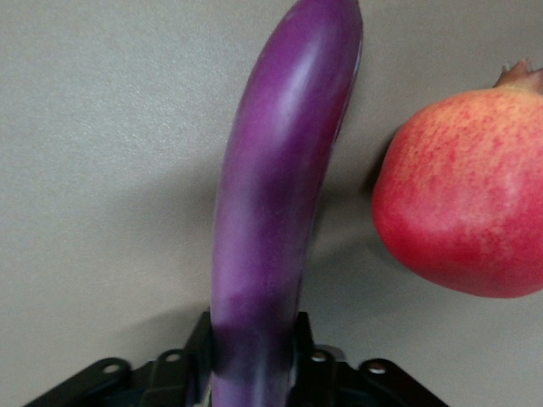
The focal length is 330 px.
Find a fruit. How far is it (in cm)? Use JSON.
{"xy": [456, 201], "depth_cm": 10.3}
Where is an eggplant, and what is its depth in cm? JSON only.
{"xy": [294, 99], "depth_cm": 10.6}
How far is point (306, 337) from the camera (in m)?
0.134
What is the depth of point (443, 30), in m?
0.139
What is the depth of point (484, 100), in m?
0.106
